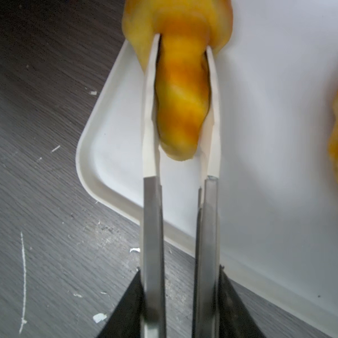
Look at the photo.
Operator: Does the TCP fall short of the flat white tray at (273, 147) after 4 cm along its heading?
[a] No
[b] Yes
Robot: b
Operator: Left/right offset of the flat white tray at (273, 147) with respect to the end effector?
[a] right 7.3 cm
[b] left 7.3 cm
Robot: a
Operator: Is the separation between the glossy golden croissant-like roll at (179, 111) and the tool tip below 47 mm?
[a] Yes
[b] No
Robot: b
